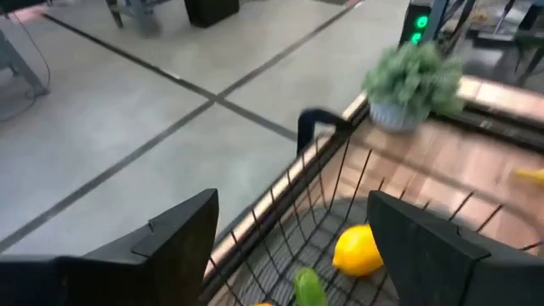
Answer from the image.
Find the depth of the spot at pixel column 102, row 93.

About 2.18 meters.

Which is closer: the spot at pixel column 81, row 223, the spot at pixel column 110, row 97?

The spot at pixel column 81, row 223 is nearer the lens.

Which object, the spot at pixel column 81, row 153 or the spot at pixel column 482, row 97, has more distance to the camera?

The spot at pixel column 81, row 153, I'd say.

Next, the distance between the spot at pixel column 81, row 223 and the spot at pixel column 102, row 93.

Approximately 1.22 meters.

